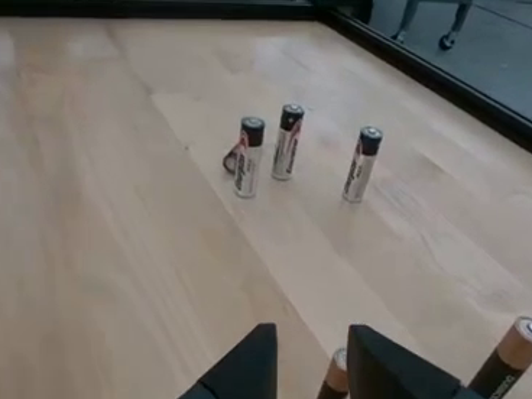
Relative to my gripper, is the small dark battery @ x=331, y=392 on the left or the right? right
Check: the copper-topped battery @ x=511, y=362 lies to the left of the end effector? No.
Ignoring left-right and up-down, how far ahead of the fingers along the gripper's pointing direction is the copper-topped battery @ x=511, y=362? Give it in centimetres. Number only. 5.8
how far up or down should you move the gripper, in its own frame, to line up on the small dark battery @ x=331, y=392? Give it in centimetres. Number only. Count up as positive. -4.6
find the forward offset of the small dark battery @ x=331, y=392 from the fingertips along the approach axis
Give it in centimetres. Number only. 4.3
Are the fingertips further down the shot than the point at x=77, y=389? No.
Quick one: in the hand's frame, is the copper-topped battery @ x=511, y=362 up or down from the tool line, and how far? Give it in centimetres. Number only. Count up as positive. -4.3
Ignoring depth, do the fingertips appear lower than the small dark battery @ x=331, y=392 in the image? No.
